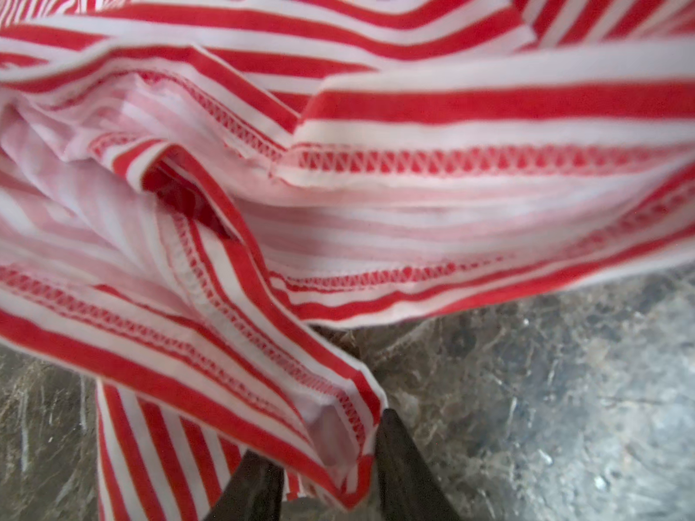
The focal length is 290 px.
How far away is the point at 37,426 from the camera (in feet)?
0.514

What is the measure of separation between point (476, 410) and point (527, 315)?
0.033 meters

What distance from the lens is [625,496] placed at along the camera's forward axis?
0.086m

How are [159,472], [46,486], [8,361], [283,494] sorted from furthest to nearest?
[8,361]
[46,486]
[283,494]
[159,472]

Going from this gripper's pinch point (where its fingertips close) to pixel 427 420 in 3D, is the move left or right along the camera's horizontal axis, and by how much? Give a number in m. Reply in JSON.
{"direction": "right", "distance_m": 0.033}

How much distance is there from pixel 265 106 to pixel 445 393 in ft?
0.338

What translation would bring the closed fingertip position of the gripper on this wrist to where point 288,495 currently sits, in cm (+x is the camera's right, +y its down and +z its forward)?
(-1.6, 3.3, 1.7)

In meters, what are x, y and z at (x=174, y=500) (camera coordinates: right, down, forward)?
(-0.056, 0.072, 0.090)

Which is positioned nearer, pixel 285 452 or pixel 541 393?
pixel 285 452

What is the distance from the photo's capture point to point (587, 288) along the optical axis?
0.095 metres

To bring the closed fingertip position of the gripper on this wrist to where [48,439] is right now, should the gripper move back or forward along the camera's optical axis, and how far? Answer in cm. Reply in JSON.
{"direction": "forward", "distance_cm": 5.9}

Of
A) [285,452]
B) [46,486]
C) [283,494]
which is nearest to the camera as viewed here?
[285,452]

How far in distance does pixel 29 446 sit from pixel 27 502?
0.089ft

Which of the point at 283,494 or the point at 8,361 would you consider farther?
the point at 8,361

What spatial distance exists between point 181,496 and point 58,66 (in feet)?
0.417

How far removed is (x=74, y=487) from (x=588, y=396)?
0.760 ft

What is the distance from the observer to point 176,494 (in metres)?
0.090

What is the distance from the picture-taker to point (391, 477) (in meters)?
0.075

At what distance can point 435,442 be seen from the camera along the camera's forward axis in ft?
0.329

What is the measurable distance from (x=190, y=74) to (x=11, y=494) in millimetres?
240

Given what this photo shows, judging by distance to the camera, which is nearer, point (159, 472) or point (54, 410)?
point (159, 472)

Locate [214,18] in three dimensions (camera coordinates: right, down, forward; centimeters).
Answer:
(-4.1, -7.0, 8.8)

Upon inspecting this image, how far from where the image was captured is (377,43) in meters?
0.093

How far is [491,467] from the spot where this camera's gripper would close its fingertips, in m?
0.053

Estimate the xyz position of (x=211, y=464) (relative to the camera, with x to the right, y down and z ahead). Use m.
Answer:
(-0.045, 0.063, 0.094)

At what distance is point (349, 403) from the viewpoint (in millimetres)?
93

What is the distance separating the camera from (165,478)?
0.090 meters
